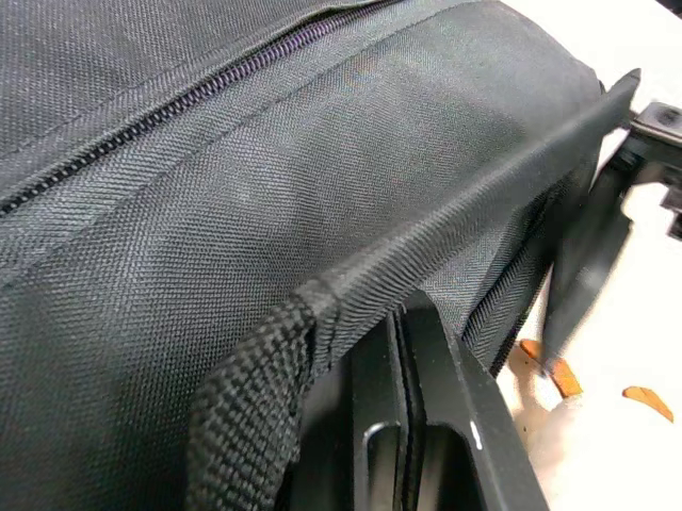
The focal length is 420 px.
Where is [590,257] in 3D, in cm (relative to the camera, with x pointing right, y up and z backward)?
(8.5, -0.1, -14.2)

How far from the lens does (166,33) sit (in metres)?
0.105

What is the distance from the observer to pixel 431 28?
0.143 meters

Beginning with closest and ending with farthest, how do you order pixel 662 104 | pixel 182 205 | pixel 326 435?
pixel 326 435
pixel 182 205
pixel 662 104

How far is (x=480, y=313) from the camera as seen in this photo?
0.394 feet

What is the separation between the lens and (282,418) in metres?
0.061

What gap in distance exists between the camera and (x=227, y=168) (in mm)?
95

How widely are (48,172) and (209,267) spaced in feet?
0.113

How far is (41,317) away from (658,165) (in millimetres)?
189

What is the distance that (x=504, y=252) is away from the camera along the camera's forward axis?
0.127 m

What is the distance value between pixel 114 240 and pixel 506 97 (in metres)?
0.130

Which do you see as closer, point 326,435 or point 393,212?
point 326,435

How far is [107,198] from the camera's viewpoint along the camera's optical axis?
0.082 m

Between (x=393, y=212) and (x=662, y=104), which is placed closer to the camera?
(x=393, y=212)

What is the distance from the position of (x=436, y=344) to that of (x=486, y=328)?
0.056 metres

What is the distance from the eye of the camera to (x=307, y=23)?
4.64 inches

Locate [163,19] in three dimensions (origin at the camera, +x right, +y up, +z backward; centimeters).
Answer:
(-4.6, 6.1, -10.7)

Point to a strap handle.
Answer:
[266,362]
